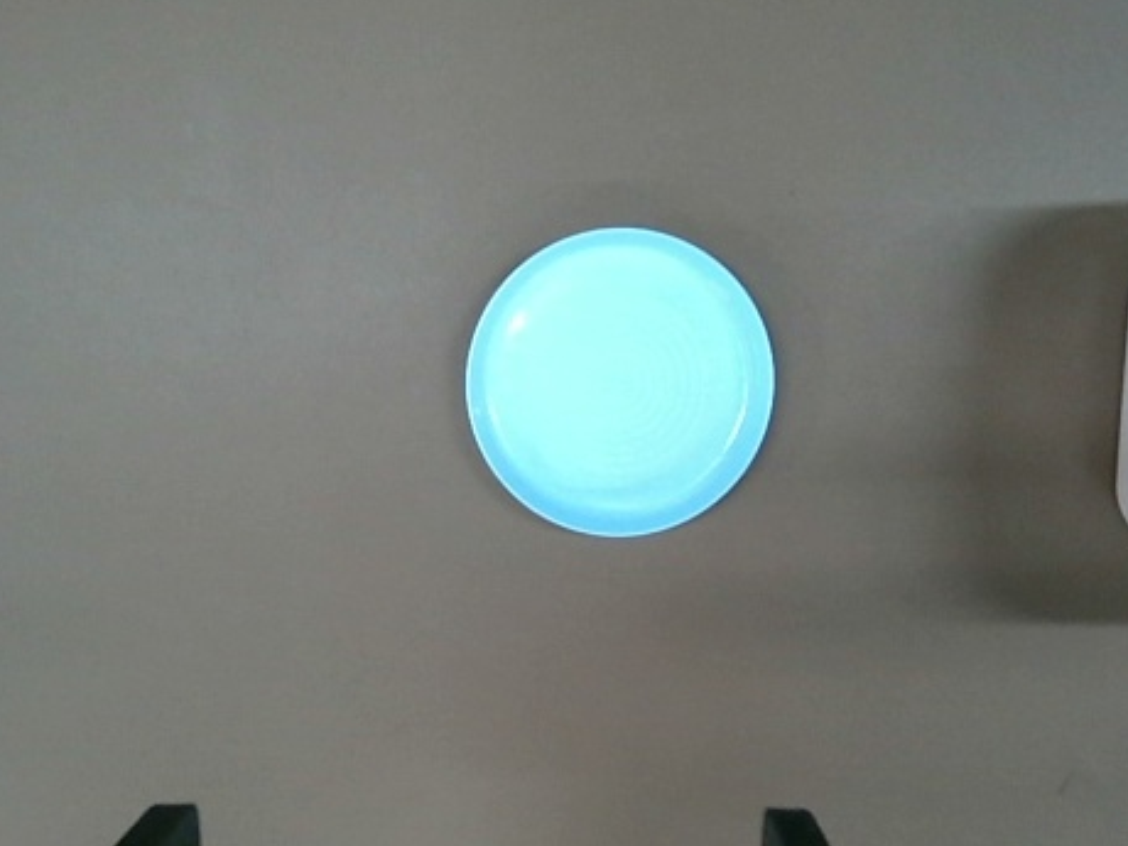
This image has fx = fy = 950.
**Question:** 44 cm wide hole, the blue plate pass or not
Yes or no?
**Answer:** yes

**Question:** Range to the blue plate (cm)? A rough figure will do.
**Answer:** 58 cm

